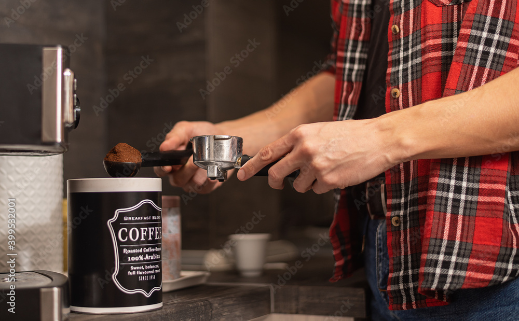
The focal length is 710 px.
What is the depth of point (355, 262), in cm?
109.0
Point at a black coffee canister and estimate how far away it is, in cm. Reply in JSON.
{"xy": [114, 245], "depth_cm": 79.8}
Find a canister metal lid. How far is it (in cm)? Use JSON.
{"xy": [114, 184], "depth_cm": 80.0}
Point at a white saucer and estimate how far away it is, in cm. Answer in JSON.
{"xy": [186, 280], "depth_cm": 99.7}
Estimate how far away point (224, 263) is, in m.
1.44
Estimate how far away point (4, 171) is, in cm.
91.0
